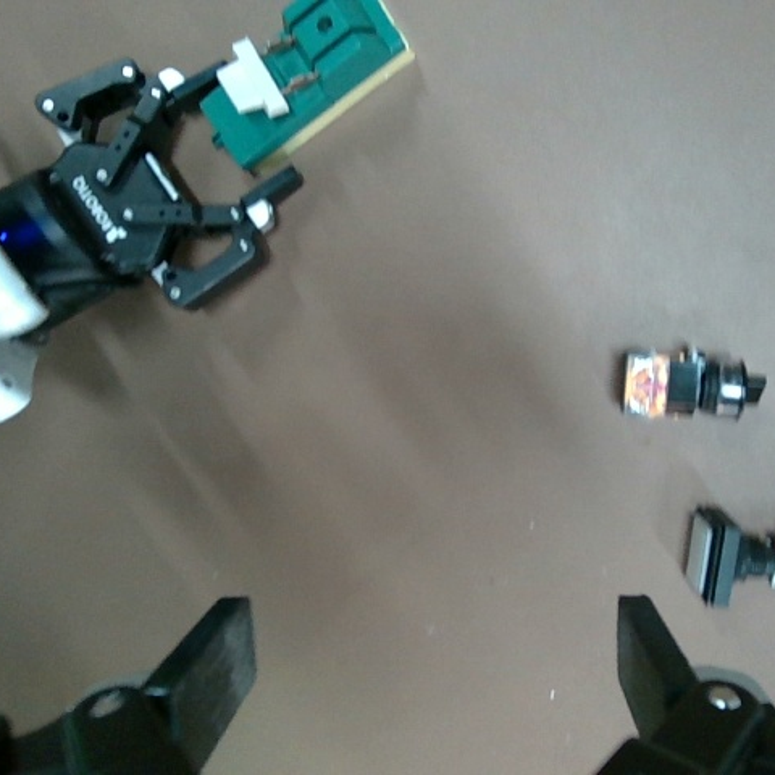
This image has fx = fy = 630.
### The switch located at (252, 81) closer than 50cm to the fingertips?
Yep.

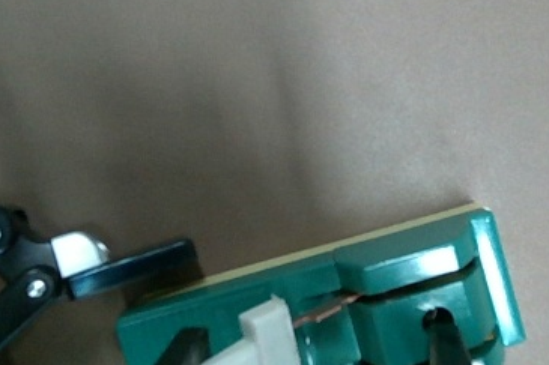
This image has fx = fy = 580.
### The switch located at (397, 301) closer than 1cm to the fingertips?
Nope.

